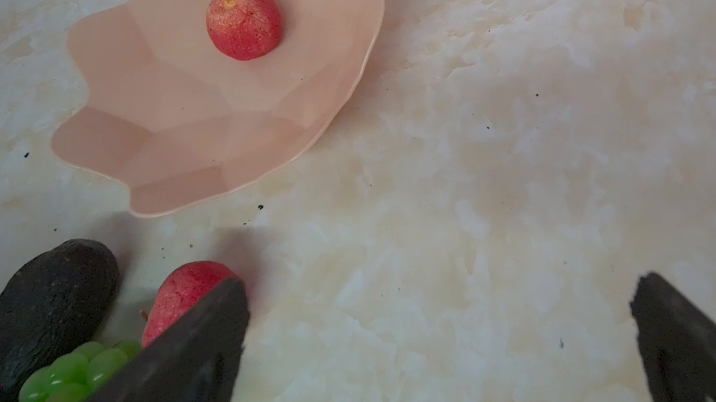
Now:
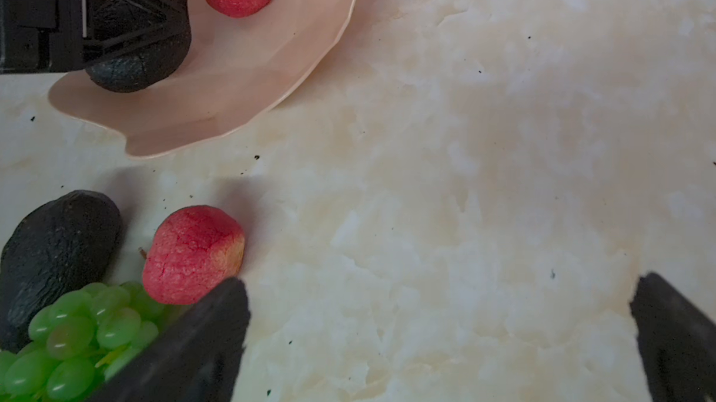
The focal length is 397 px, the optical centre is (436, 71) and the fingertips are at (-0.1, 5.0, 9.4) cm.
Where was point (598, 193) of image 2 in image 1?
[605, 259]
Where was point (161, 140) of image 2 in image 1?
[166, 193]
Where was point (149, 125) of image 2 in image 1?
[153, 175]
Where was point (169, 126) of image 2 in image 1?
[173, 176]
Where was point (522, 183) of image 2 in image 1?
[530, 245]
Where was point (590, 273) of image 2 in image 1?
[598, 344]
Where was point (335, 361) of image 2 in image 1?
out of view
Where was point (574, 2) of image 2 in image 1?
[581, 61]
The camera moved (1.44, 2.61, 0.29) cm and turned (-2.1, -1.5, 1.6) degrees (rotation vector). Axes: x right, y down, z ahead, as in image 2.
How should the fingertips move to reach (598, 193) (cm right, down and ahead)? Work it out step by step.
Match in image 1: (605, 259)
Lens distortion: small, but non-square pixels can throw off triangulation
Depth: about 23.6 cm
Right of the camera: about 9.6 cm
Down from the camera: about 6.8 cm
From the fingertips = (right, down, depth) - fingertips = (9.6, 6.8, 23.6) - (-0.1, 5.0, 9.4) = (9.7, 1.8, 14.2) cm
Between the fingers? no
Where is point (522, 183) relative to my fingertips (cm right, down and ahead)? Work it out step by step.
Match in image 1: (530, 245)
Lens distortion: small, but non-square pixels can throw off triangulation
Depth: about 24.7 cm
Right of the camera: about 5.4 cm
Down from the camera: about 6.5 cm
From the fingertips = (right, down, depth) - fingertips = (5.4, 6.5, 24.7) - (-0.1, 5.0, 9.4) = (5.5, 1.5, 15.3) cm
Between the fingers? no
